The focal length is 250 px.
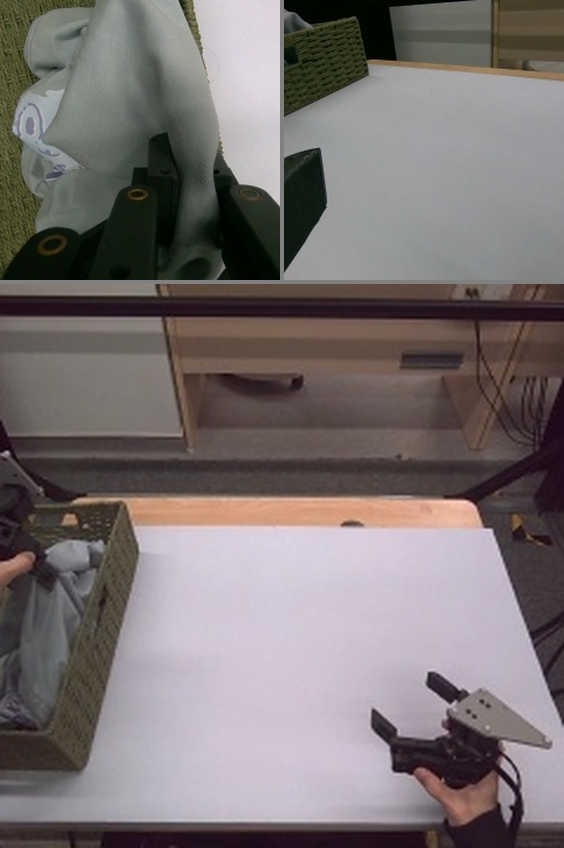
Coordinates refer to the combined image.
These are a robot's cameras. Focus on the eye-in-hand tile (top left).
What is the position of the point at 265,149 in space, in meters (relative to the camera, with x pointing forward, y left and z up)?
(0.278, -0.142, -0.011)

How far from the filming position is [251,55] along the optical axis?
0.270 meters

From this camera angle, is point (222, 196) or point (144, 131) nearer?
point (222, 196)

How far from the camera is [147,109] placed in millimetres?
116

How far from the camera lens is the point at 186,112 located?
9.1 cm

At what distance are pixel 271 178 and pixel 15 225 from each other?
28.1cm

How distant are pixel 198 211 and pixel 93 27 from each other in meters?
0.091

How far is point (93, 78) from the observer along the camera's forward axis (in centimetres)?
12.1

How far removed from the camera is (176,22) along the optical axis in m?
0.108

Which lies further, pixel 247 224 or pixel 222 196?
pixel 222 196

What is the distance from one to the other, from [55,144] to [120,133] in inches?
1.48

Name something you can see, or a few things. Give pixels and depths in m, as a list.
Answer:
- garment (139, 105): 0.118 m

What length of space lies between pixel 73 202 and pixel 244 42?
238 mm

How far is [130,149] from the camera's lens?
0.429 feet

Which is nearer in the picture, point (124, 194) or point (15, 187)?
point (124, 194)

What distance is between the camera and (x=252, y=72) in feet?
0.891

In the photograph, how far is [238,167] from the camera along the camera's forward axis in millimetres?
278

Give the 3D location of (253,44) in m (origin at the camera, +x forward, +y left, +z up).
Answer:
(0.269, -0.124, 0.104)
